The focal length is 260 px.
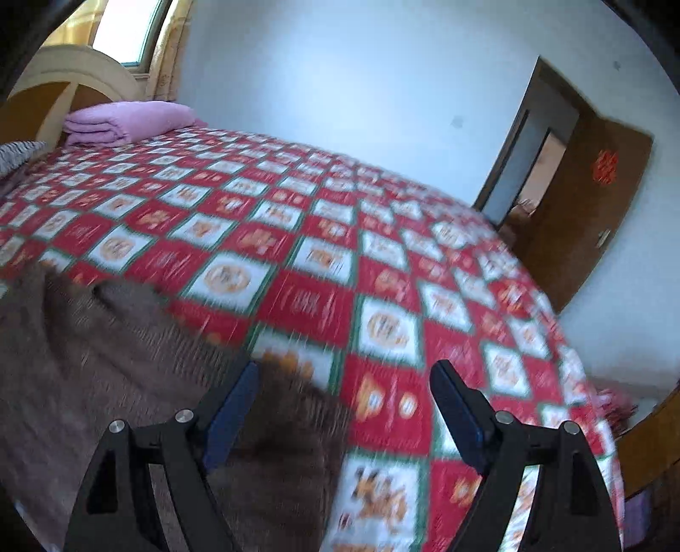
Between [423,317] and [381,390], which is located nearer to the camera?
[381,390]

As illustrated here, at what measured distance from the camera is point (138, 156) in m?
0.500

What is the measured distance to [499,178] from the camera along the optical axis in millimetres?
3045

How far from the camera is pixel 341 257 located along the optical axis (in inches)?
14.82

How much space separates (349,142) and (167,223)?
1.692m

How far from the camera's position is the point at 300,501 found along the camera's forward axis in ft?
0.437

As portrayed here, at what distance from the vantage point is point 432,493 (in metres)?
0.165

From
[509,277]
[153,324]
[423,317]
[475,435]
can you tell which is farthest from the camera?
[509,277]

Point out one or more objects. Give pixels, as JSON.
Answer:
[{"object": "brown door", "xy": [595, 191]}, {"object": "garment", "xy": [106, 361]}]

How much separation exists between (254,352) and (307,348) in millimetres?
51

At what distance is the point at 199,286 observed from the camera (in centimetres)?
25.9

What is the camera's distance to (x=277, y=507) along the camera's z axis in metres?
0.125

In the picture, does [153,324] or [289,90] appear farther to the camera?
[289,90]

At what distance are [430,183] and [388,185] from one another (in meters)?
1.277

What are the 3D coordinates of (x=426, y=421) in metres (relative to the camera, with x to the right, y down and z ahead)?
(0.082, 0.126, 0.222)

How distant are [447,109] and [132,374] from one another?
2.143 meters

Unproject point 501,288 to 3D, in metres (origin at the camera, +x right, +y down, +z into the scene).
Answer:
(0.330, -0.006, 0.468)

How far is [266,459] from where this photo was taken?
0.149 metres
